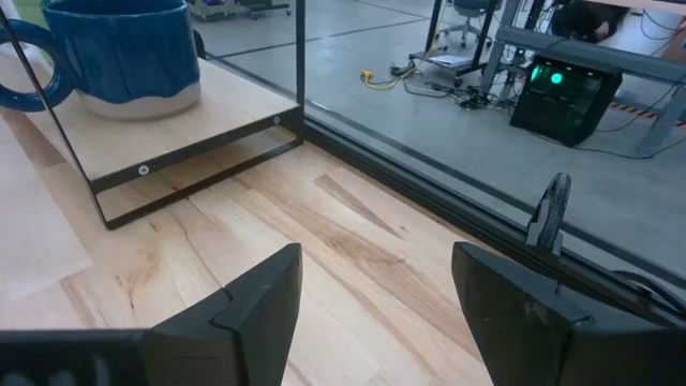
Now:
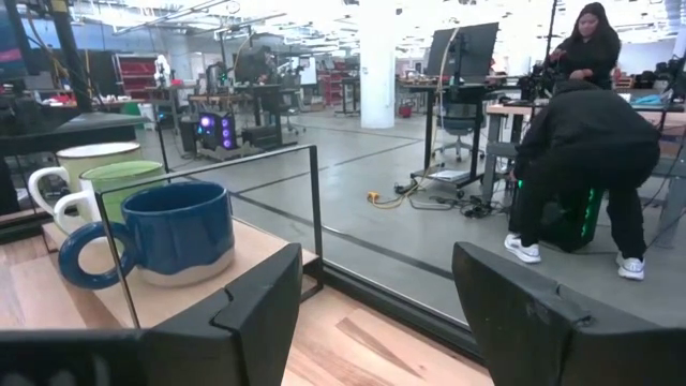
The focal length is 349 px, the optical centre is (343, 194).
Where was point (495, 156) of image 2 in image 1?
[504, 43]
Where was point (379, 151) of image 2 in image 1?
[379, 26]
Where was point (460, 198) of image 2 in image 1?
[457, 87]
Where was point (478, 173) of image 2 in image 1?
[481, 61]
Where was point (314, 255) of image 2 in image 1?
[295, 104]
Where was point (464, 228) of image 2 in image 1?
[457, 119]
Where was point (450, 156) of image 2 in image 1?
[455, 40]
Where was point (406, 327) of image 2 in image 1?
[390, 189]
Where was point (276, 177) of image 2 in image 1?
[263, 43]
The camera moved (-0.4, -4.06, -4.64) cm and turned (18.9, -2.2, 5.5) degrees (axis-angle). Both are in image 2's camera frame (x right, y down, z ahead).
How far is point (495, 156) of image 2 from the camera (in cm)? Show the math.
Match in image 1: (504, 43)
Lens distortion: small
With the camera's turn undone = (504, 43) rotated by (-18.9, 2.2, -5.5) degrees = (497, 151)
Shift in y = 151 - 156 = -5 px, too small to triangulate
Estimated depth ≈ 271.0 cm
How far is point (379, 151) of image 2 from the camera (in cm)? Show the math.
Match in image 1: (379, 26)
Lens distortion: small
With the camera's turn undone = (379, 26) rotated by (-18.9, 2.2, -5.5) degrees = (379, 149)
Shift in y = 149 - 151 = -2 px, too small to triangulate
Estimated depth ≈ 478.4 cm
